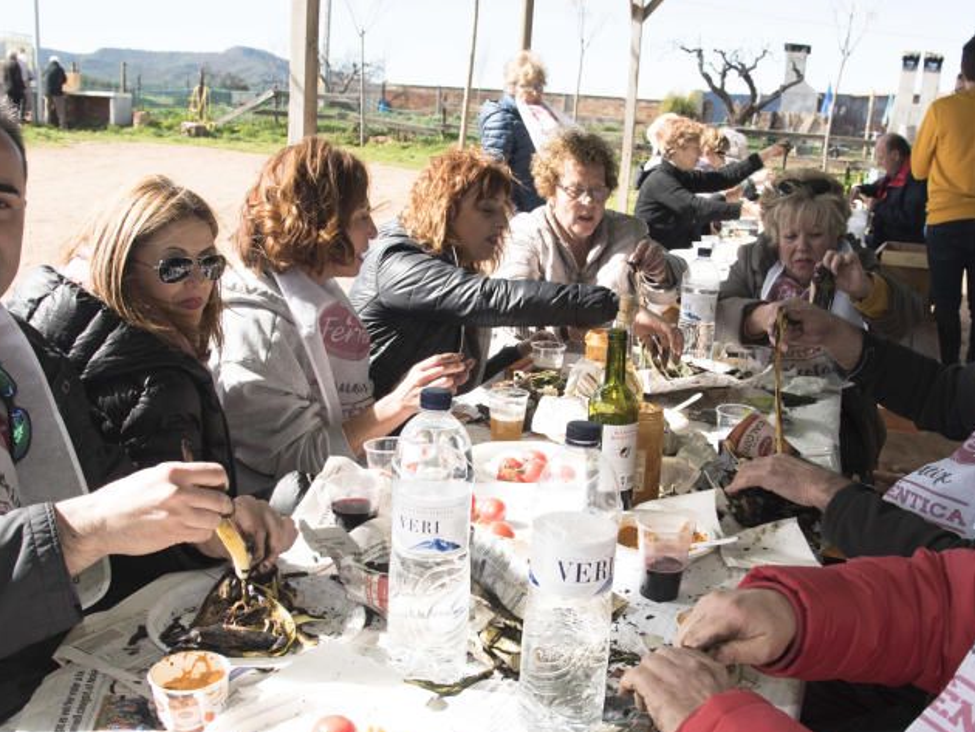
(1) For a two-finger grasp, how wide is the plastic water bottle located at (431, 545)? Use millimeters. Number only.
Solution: 73
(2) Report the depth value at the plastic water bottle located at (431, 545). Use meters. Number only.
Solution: 1.097
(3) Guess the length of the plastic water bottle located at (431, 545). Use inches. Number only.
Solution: 11.8
